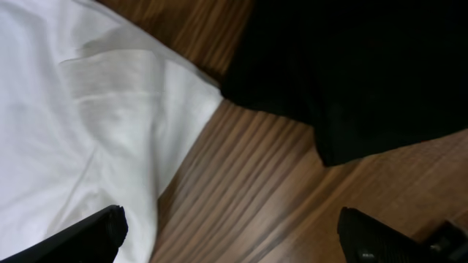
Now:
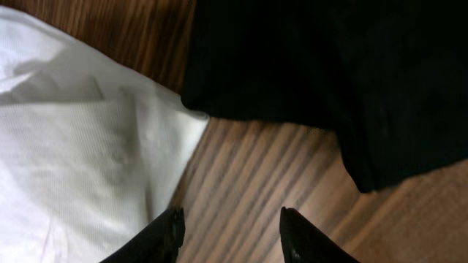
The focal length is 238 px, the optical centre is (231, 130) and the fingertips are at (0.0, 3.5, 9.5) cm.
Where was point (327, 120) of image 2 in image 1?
[308, 117]
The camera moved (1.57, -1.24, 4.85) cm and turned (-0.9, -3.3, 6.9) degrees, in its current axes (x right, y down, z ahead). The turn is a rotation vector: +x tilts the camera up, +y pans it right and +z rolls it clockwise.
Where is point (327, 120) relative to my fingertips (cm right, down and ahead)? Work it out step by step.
Same point in image 1: (308, 117)
Lens distortion: small
Corrected for the turn = (308, 117) rotated by (0.9, 3.3, -6.9) degrees = (321, 103)
Shift in y = 103 - 120 = -17 px
Pixels from centre = 103 - 130 = -27 px
Depth = (focal length × move down - pixels from centre × move ahead) / shift = (238 × (-1.24) - (-27) × 4.85) / (-17) = (-295.12 - (-130.95)) / (-17) = -164.17 / (-17) = 9.7 cm
Right of the camera = (x - centre x) × depth / focal length = (327 - 231) × 9.7 / 238 = 3.9 cm
Down from the camera = (y - centre y) × depth / focal length = (120 - 130) × 9.7 / 238 = -0.4 cm
Offset = (right, down, depth) - fingertips = (3.9, -0.4, 9.7) - (0.0, 3.5, 9.5) = (3.9, -3.9, 0.2) cm
Is that point where the fingertips would close? no
